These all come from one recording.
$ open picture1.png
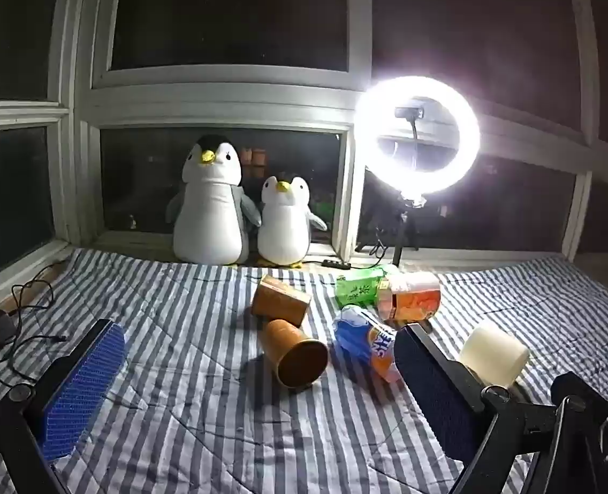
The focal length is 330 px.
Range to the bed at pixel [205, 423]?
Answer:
About 0.329 meters.
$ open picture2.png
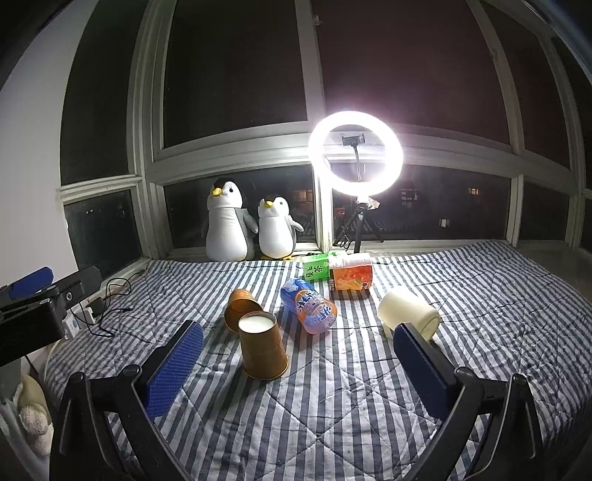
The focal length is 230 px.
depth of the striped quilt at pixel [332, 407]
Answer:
About 0.249 meters.
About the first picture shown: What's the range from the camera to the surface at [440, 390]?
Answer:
About 0.086 meters.
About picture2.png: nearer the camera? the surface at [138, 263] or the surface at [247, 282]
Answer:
The surface at [247, 282].
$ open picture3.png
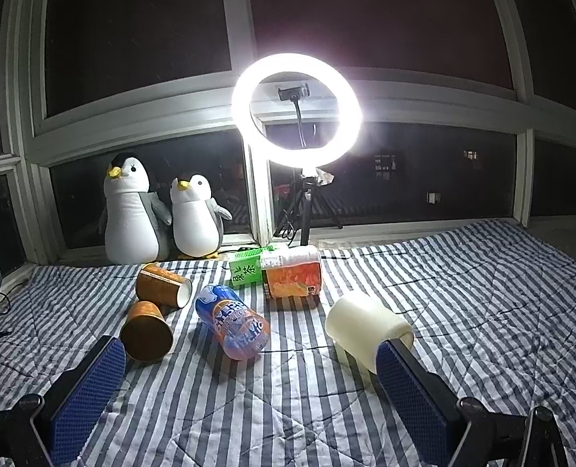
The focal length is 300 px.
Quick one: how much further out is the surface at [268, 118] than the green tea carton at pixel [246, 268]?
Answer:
About 0.140 meters.
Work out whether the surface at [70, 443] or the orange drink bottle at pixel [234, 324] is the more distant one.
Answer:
The orange drink bottle at pixel [234, 324].
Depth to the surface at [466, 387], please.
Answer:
About 0.286 meters.
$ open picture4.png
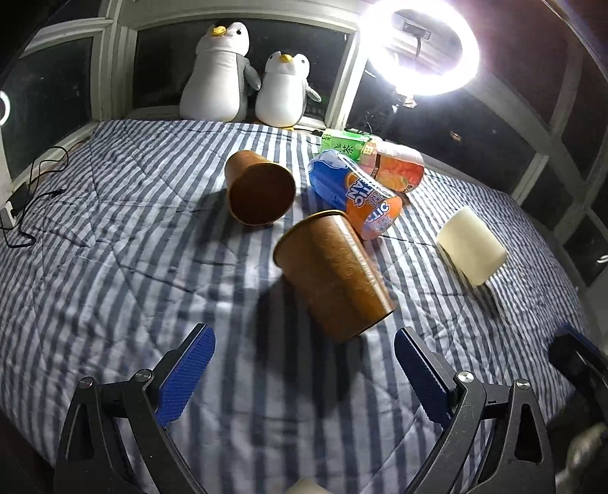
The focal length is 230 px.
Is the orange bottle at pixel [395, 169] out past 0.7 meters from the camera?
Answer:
No.
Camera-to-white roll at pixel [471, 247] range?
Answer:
About 0.256 meters.
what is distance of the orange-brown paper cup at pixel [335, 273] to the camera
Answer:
About 0.155 meters.
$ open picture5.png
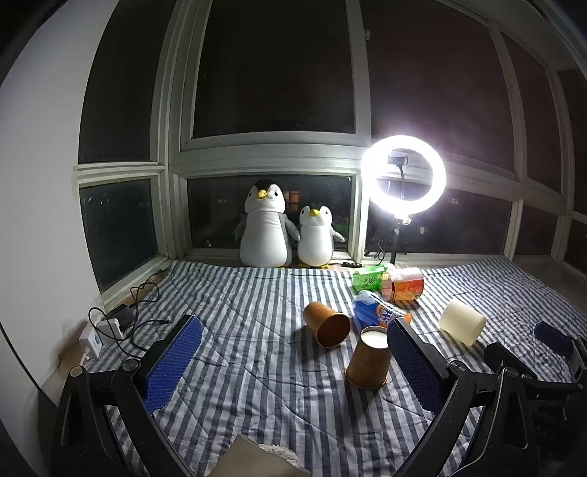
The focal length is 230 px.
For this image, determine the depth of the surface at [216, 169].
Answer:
About 0.748 meters.
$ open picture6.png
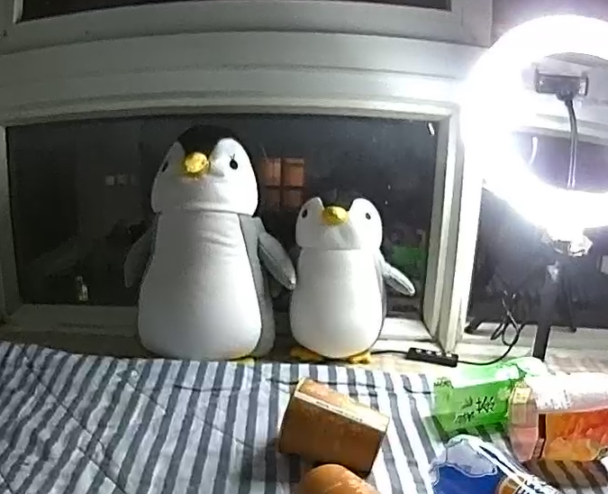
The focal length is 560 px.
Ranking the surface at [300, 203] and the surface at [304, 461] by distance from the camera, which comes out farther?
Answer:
The surface at [300, 203].
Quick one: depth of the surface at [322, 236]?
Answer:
About 0.682 meters.
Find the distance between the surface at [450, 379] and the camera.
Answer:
About 0.536 meters.
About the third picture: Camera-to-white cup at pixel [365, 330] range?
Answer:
About 0.331 meters.
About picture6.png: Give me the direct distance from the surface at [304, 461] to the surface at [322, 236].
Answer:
About 0.289 meters.
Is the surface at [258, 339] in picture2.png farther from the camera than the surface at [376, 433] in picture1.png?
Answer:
No.
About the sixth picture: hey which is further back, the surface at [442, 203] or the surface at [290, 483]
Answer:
The surface at [442, 203].
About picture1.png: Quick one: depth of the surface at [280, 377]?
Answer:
About 0.400 meters.
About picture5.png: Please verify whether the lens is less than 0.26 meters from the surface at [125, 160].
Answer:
No.
